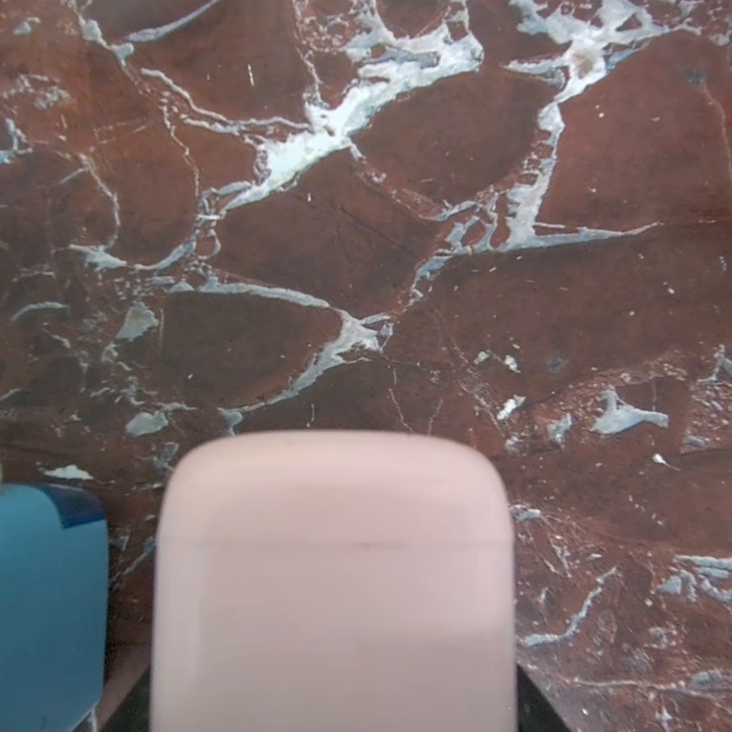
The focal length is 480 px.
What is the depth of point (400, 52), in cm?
17.9
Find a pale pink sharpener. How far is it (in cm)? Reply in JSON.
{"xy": [333, 674], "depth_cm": 6.5}
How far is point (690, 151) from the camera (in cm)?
17.7
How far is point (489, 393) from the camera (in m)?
0.160
